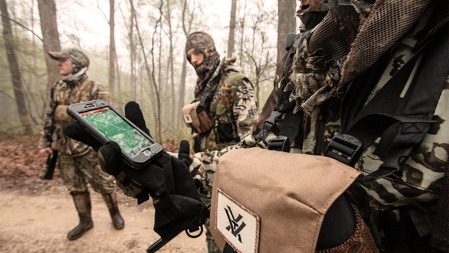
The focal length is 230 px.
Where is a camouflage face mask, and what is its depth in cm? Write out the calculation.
Position in the image: (208, 60)
Opposite edges: (200, 97), (202, 32)
Size in pixels = √((202 - 200)² + (97 - 32)²) = 65 px
Actual size ≈ 42.5 cm
Distance from the camera = focal length × actual size / size in pixels = 230 × 42.5 / 65 = 150.4 cm
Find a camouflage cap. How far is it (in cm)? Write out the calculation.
Position in the image: (73, 57)
Opposite edges: (49, 51), (88, 63)
Size in pixels = √((88 - 49)² + (63 - 51)²) = 41 px
Actual size ≈ 31.4 cm
Distance from the camera = focal length × actual size / size in pixels = 230 × 31.4 / 41 = 176.1 cm
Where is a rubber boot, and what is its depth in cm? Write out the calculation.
Position in the image: (82, 214)
Opposite edges: (78, 237), (84, 192)
Size in pixels = √((84 - 78)² + (237 - 192)²) = 45 px
Actual size ≈ 34.1 cm
Distance from the camera = focal length × actual size / size in pixels = 230 × 34.1 / 45 = 174.3 cm
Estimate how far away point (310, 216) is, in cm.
42.5
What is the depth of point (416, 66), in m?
0.500
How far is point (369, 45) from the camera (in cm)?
48.9
